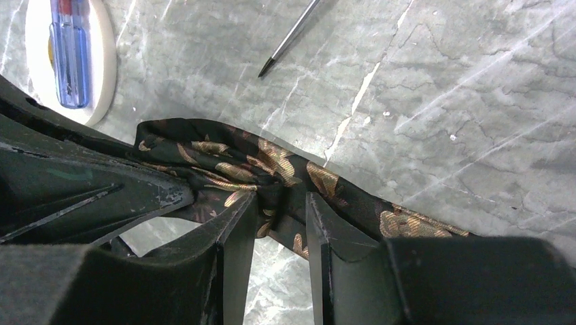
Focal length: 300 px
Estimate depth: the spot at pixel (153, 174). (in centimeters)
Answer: Looks like 14.9 centimeters.
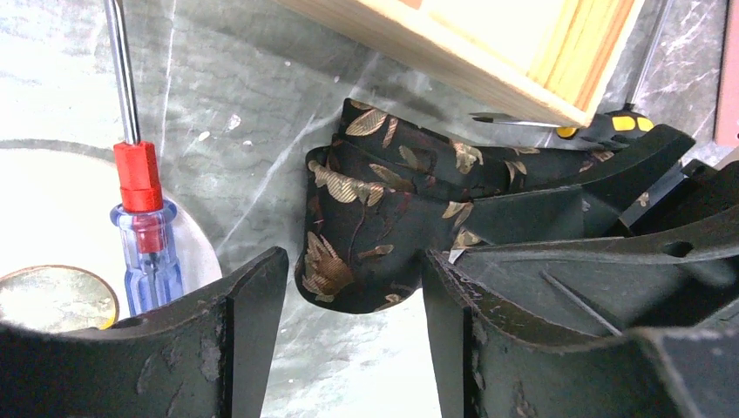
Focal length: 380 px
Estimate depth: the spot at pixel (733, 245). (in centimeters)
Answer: Looks like 12.5 centimeters.
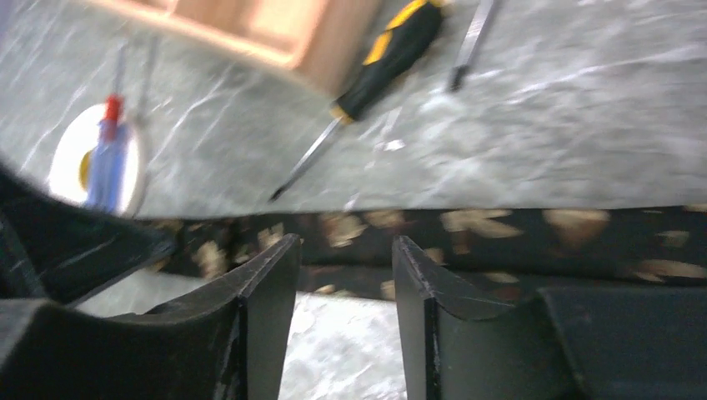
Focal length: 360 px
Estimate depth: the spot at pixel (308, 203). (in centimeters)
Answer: Looks like 23.7 centimeters.
